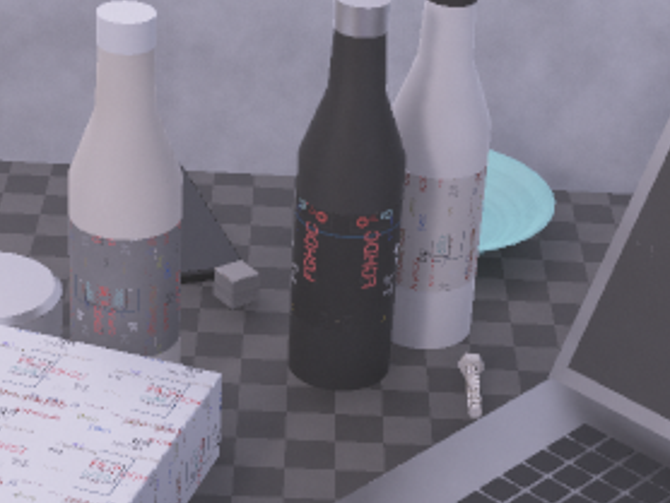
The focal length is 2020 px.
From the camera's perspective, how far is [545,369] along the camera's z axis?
3.939ft

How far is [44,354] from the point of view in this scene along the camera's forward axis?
3.561ft

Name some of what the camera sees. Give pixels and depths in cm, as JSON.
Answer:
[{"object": "bottle", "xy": [348, 210], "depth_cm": 111.0}]

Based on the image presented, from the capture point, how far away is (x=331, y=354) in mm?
1156

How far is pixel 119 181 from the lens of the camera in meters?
1.06

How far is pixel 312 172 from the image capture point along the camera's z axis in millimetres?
1110

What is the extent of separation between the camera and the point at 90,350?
1092 millimetres

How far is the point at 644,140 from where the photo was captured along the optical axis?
1.58 meters
